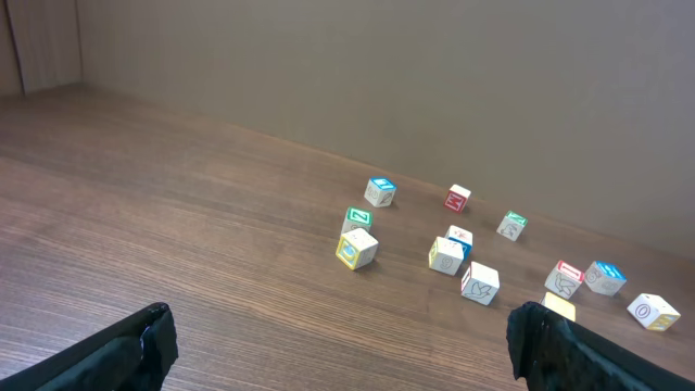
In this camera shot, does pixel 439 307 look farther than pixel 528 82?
No

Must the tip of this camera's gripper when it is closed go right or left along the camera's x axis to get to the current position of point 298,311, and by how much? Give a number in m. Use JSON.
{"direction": "left", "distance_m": 0.044}

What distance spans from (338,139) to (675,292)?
22.35 inches

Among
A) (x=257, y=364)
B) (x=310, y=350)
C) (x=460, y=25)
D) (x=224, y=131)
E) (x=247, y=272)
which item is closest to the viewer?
(x=257, y=364)

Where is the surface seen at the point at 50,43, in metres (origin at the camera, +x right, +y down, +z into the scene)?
(-0.472, -0.242, 0.553)

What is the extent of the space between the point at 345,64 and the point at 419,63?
116 mm

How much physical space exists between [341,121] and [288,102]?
0.096m

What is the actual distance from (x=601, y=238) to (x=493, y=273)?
1.208ft

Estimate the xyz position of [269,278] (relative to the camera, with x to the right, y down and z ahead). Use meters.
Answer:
(-0.075, 0.078, 0.335)

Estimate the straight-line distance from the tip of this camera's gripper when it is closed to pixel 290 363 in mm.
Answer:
199

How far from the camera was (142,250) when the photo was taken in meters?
0.324

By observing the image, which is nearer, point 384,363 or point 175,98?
point 384,363

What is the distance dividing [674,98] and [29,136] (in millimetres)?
891

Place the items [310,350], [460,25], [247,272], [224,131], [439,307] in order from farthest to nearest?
1. [224,131]
2. [460,25]
3. [439,307]
4. [247,272]
5. [310,350]

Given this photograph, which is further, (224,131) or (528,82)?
(224,131)

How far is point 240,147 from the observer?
56.1 cm

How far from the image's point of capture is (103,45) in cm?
59.7

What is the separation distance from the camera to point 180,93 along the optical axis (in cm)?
62.0

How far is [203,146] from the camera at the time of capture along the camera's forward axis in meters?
0.532

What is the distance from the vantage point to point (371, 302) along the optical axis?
0.343 m

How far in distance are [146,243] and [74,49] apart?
1.579 ft

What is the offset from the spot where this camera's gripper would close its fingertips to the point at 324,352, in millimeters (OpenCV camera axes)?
(-19, 91, 187)

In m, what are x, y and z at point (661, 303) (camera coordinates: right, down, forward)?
(0.378, 0.129, 0.421)

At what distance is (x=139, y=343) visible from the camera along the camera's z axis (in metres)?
0.080

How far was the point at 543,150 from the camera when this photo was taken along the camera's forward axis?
58.0 cm

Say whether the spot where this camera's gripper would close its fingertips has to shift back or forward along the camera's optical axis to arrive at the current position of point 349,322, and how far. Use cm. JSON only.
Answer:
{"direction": "forward", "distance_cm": 22.1}

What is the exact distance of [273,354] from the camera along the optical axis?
0.269m
